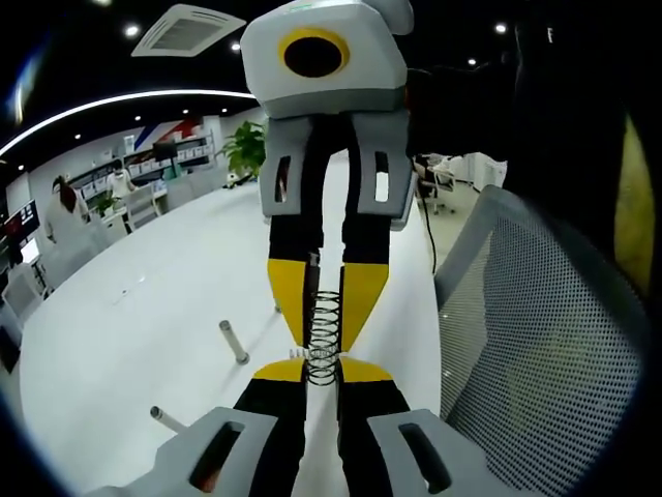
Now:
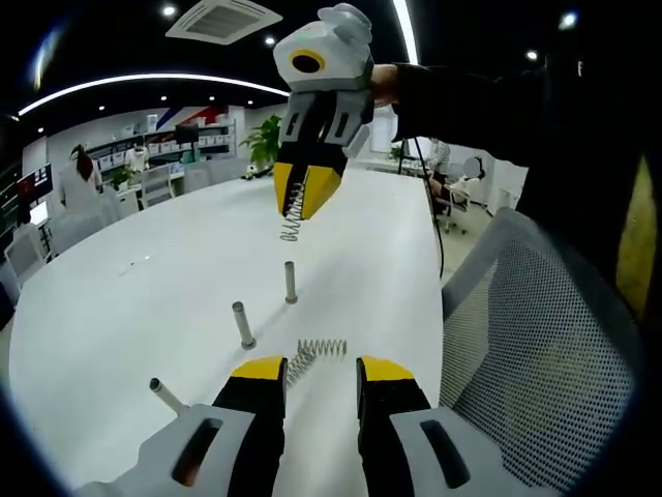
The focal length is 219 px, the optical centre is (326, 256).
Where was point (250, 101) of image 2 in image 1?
[224, 109]
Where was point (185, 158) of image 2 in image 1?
[167, 175]
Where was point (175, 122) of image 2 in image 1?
[152, 140]
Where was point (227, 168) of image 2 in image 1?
[208, 179]
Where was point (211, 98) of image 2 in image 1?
[185, 112]
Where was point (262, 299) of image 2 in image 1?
[250, 313]
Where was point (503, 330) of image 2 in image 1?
[500, 316]
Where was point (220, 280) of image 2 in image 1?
[210, 296]
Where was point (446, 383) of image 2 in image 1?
[447, 374]
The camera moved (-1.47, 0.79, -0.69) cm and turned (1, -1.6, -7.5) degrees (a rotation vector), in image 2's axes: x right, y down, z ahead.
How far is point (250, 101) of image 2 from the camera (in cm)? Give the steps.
Same point in image 1: (224, 109)
Lens distortion: too large to triangulate
Depth ≈ 522.4 cm
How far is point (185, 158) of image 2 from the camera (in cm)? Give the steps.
Same point in image 1: (167, 175)
Lens distortion: too large to triangulate
Depth ≈ 321.1 cm
